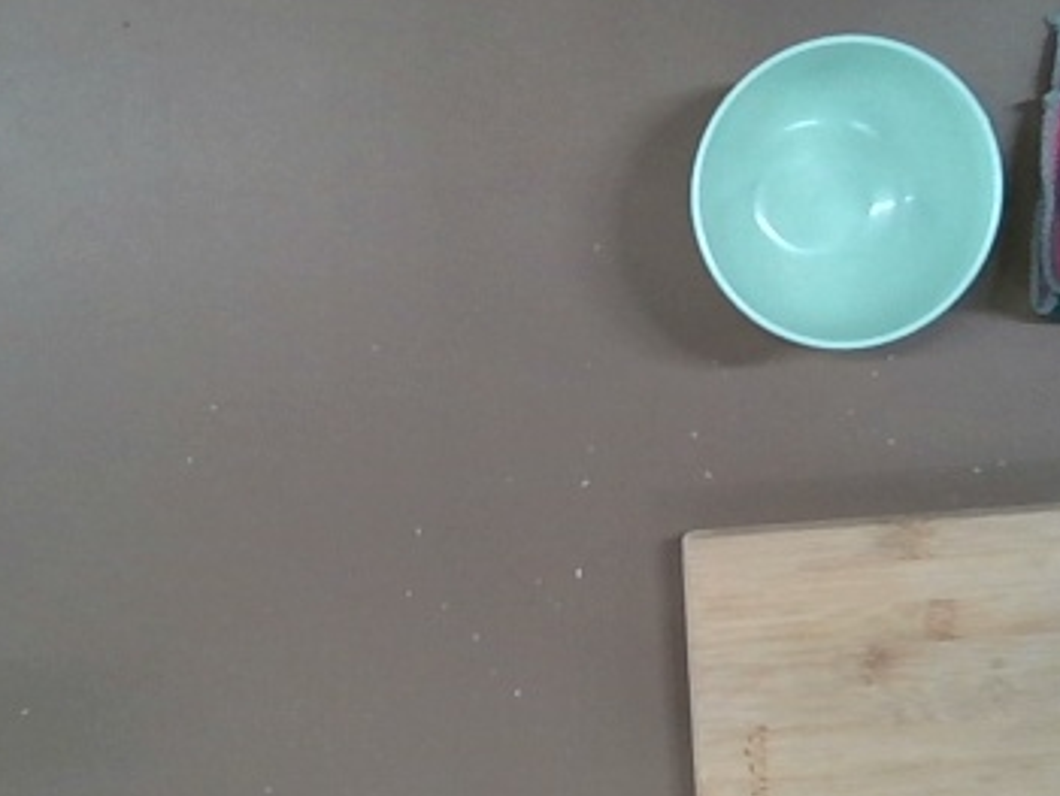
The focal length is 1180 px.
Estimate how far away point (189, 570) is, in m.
0.54
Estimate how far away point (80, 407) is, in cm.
52.7
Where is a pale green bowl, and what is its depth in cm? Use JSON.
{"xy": [849, 192], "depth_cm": 49.3}
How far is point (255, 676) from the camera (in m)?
0.54
